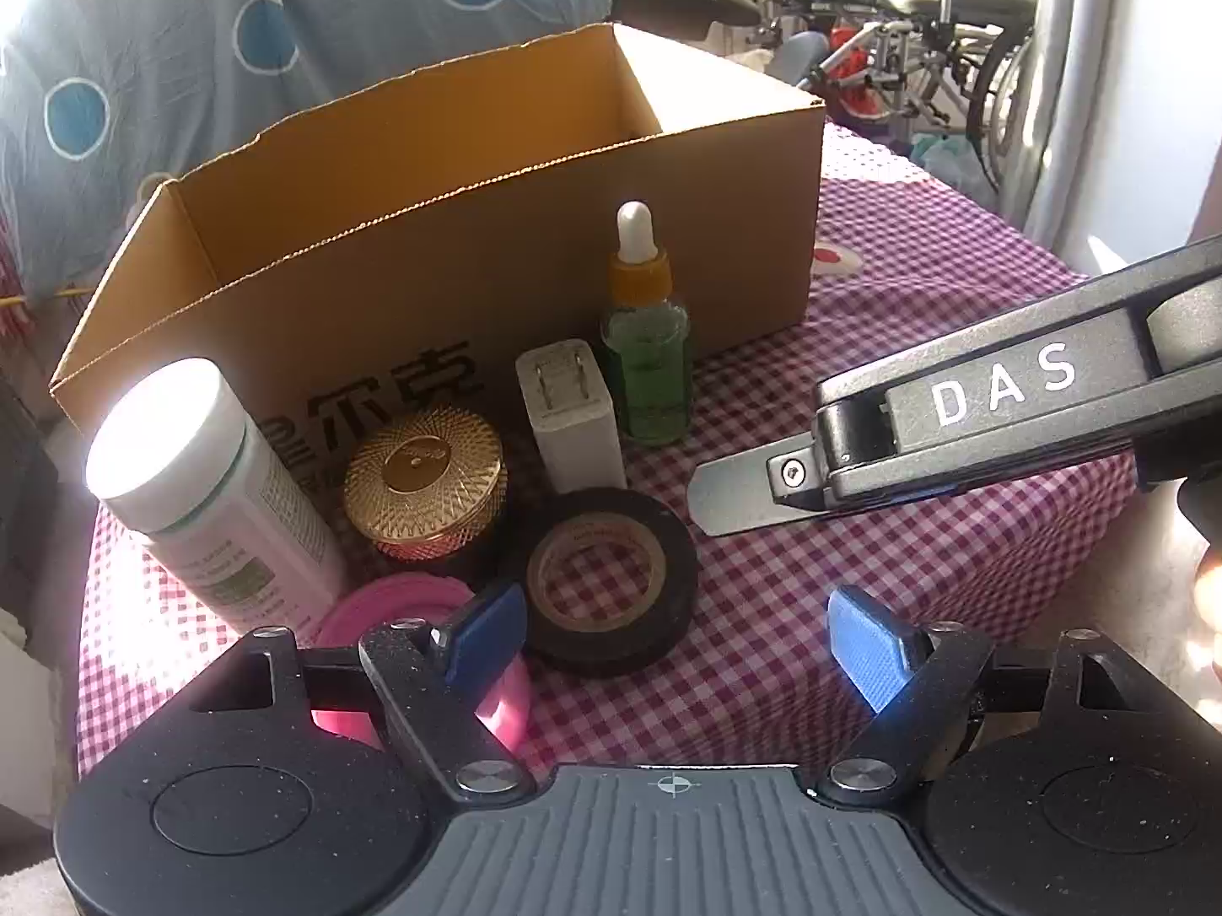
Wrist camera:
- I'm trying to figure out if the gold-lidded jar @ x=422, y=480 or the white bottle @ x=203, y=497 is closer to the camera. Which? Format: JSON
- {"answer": "white bottle"}
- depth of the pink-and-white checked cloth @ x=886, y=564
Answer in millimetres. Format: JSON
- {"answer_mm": 205}
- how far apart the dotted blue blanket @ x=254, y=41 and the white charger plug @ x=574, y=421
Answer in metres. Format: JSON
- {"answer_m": 1.514}
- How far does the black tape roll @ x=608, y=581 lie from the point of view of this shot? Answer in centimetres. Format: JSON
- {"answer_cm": 19.8}
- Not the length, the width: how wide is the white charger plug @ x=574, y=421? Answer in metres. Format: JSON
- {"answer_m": 0.026}
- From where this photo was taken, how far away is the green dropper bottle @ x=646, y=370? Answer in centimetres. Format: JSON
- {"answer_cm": 21.7}
